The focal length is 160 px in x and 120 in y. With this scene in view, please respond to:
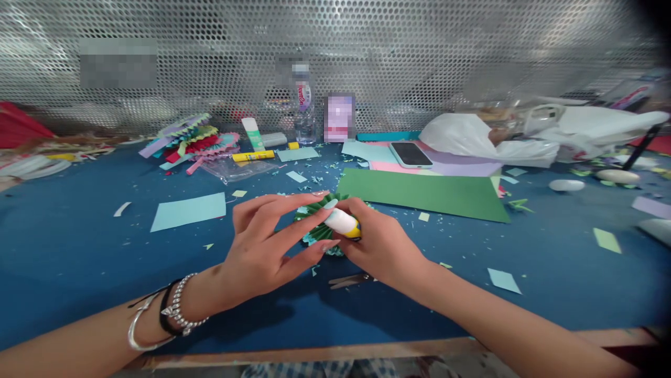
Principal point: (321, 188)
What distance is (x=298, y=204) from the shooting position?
12.9cm

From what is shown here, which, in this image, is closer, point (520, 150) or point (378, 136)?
point (520, 150)

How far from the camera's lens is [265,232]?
0.414 ft

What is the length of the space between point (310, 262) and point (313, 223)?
0.04 metres

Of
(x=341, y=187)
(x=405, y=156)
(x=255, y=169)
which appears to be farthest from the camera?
(x=405, y=156)

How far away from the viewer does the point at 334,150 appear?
481 mm

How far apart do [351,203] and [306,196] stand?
0.194ft

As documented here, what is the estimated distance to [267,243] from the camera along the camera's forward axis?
4.91 inches

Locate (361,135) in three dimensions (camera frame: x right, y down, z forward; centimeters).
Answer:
(13.2, -23.1, 54.2)

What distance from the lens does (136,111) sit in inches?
24.64

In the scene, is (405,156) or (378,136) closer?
(405,156)

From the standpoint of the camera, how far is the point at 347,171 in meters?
0.39

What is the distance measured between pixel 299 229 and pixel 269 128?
549 millimetres

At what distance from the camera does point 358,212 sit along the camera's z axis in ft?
0.54

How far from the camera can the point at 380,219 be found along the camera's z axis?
15.7cm

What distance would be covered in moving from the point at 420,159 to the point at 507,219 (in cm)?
23.1

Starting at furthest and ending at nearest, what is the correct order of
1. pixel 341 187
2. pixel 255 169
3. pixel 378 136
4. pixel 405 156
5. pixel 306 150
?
pixel 378 136 → pixel 306 150 → pixel 405 156 → pixel 255 169 → pixel 341 187

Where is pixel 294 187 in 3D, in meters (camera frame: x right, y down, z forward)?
(-0.057, -0.004, 0.347)

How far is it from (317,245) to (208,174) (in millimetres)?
372

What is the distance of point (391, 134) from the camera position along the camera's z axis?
54.7 cm

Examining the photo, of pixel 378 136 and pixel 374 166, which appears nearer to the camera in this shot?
pixel 374 166

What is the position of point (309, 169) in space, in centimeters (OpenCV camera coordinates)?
(-3.0, -6.2, 40.0)

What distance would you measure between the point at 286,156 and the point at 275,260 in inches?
14.86
